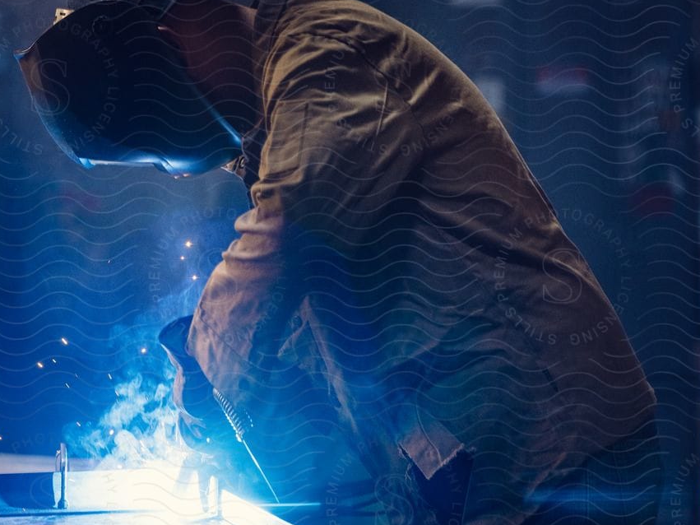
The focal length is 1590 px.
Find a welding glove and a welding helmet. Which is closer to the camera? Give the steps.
Welding glove: pixel (190, 387), depth ≈ 187.0 cm
Welding helmet: pixel (127, 71), depth ≈ 219.4 cm
Depths: 187.0 < 219.4
Closer to the camera: welding glove
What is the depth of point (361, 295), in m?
1.99
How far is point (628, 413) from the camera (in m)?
2.10
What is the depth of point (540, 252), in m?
2.10
